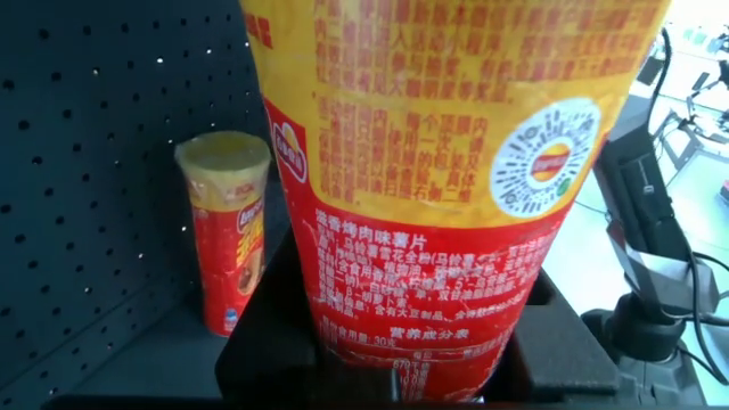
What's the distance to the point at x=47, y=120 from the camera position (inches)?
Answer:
That's 9.4 in.
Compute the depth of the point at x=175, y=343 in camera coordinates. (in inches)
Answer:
Close to 14.5 in.
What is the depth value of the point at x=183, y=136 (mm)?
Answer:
It's about 343 mm away.
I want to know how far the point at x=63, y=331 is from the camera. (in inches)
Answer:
Approximately 11.7 in.
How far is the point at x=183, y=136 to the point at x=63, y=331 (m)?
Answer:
Approximately 0.189 m.
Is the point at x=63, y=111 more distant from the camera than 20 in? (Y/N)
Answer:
N
